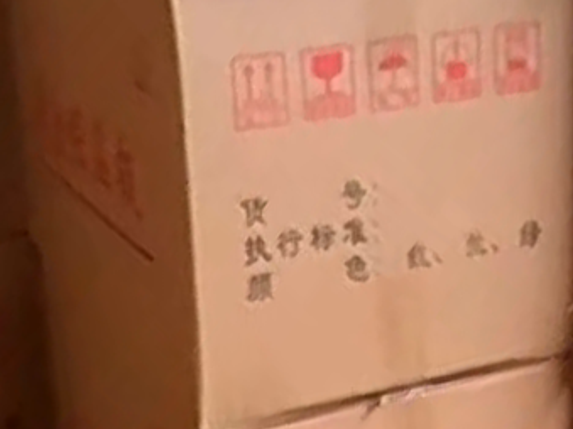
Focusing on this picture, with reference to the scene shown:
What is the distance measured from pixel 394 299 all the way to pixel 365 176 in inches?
4.73

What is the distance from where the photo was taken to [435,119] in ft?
3.653

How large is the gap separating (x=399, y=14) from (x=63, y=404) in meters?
0.789

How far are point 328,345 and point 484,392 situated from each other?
0.183m

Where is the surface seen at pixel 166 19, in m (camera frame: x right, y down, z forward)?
(-0.095, -0.155, 1.004)

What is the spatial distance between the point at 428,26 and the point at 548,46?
0.126 m

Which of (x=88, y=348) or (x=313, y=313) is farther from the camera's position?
(x=88, y=348)

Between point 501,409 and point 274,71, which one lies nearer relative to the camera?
point 274,71

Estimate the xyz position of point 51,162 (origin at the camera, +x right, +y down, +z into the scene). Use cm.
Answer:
(-26.3, -5.8, 141.9)

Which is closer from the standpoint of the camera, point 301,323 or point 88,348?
point 301,323

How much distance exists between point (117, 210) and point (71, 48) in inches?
6.97

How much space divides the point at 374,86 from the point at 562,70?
19.0 centimetres

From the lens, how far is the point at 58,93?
4.420 ft

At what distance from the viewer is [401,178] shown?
110.0 centimetres

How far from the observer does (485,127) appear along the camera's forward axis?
1135 mm

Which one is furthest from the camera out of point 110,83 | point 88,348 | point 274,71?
point 88,348

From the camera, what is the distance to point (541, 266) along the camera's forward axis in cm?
120.3

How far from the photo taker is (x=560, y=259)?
4.001ft

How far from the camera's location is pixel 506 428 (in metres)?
1.226

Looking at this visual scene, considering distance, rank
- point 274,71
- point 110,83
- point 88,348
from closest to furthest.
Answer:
point 274,71, point 110,83, point 88,348

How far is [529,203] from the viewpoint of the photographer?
117.9 cm

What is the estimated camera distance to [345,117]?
1074 millimetres

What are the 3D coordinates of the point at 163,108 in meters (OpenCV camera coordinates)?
(-0.103, -0.088, 1.056)
